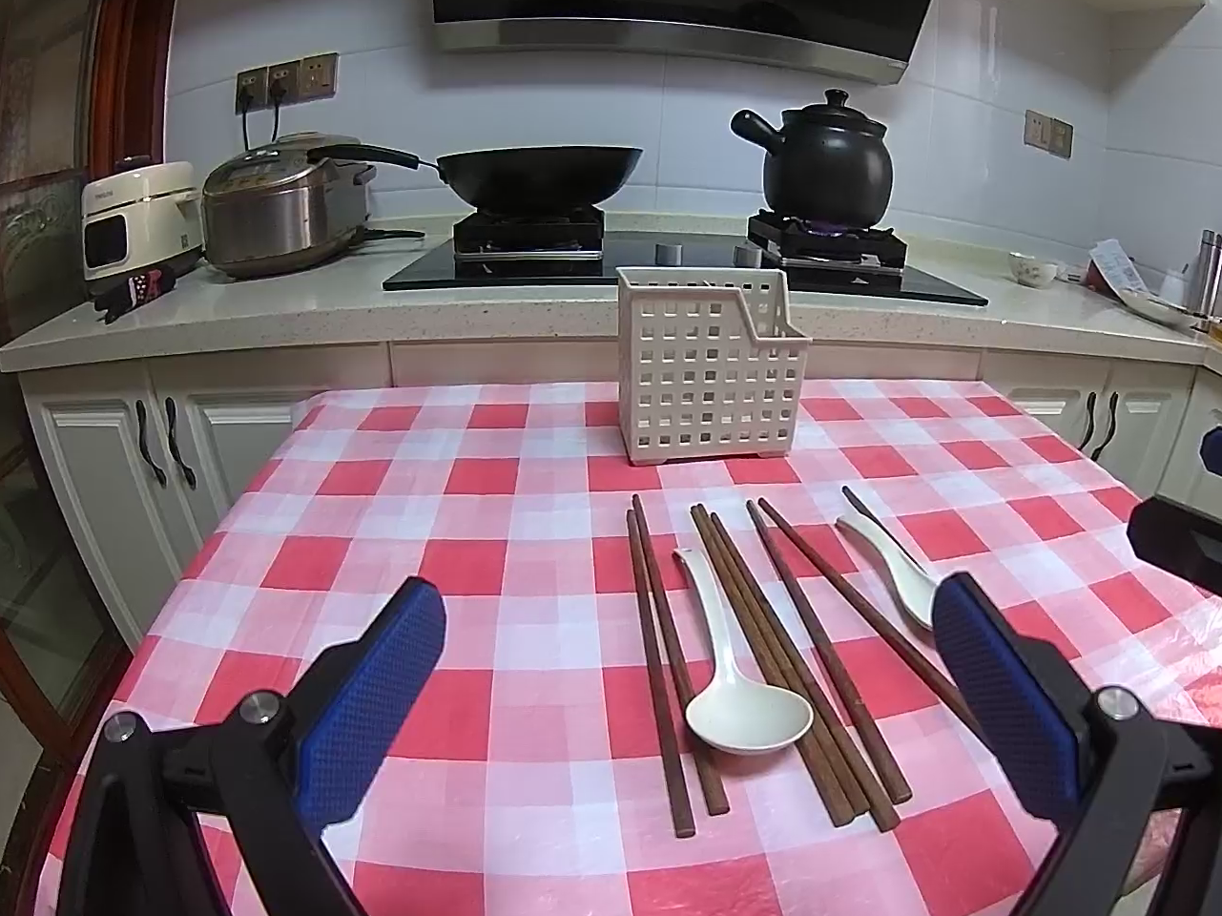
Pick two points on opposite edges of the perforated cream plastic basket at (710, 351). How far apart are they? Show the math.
Real size ~ 14.9 cm
Edges: (619, 365), (805, 364)
Size in the image = sqrt((805 - 619)**2 + (365 - 364)**2) = 186 px
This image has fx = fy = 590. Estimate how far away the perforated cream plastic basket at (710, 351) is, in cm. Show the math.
Distance from the camera = focal length * real size / size in the image = 590 * 14.9 / 186 = 47.3 cm
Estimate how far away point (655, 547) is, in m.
0.380
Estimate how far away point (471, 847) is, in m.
0.179
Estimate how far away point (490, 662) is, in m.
0.276
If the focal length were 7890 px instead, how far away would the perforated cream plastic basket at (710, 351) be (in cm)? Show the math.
Distance from the camera = focal length * real size / size in the image = 7890 * 14.9 / 186 = 632.0 cm
